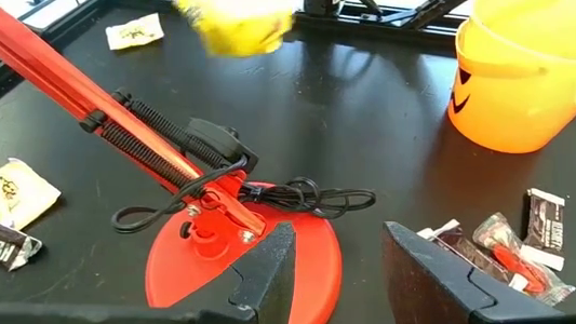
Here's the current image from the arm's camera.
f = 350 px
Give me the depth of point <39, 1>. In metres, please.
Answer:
2.50 metres.
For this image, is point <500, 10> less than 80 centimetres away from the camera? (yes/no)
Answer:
Yes
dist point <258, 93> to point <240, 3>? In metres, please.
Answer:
Straight line: 0.22 metres.
